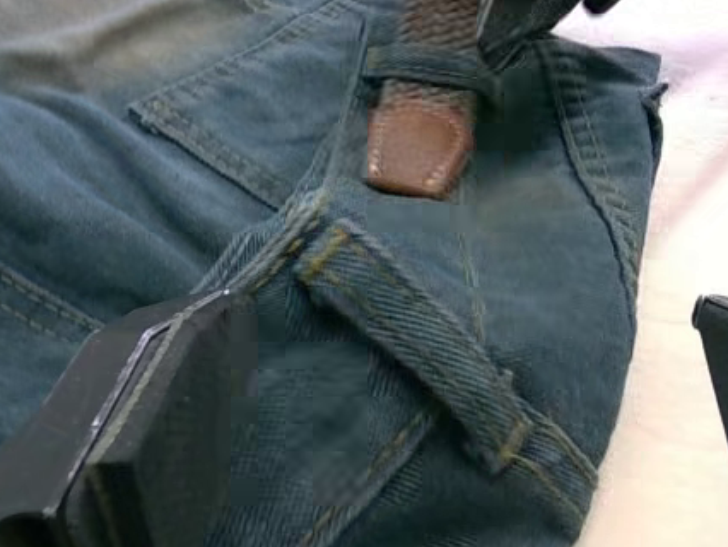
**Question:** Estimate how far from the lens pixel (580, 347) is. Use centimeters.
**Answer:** Approximately 15.1cm

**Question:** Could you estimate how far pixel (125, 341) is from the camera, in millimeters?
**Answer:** Approximately 75mm

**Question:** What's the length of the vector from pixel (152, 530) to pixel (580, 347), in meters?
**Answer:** Approximately 0.111m

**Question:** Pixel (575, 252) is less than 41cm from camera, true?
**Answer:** Yes

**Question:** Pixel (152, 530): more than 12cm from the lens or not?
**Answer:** No

